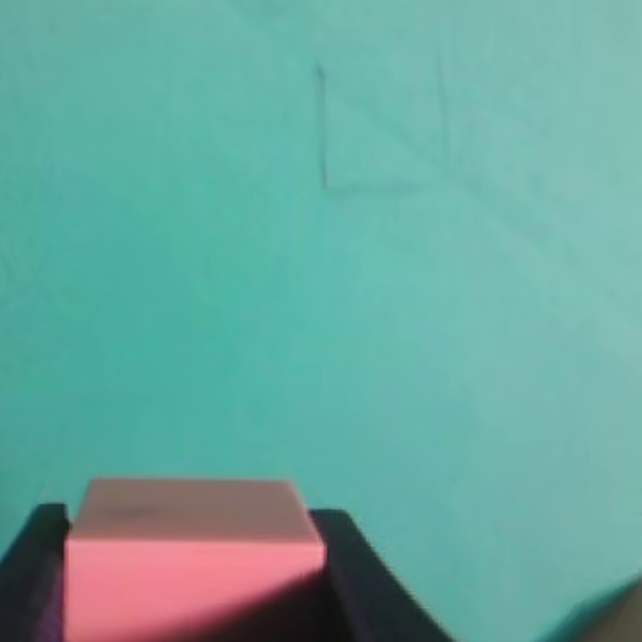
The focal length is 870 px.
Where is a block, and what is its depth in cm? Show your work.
Location: (191, 577)
Endpoints: (64, 626), (315, 626)
Span in pixels = 315 - 64 = 251 px
Physical span ~ 3.0 cm
Distance = focal length * physical span / span in pixels = 870 * 3.0 / 251 = 10.4 cm
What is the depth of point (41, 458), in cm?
22.1
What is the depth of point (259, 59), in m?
0.213
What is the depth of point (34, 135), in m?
0.215
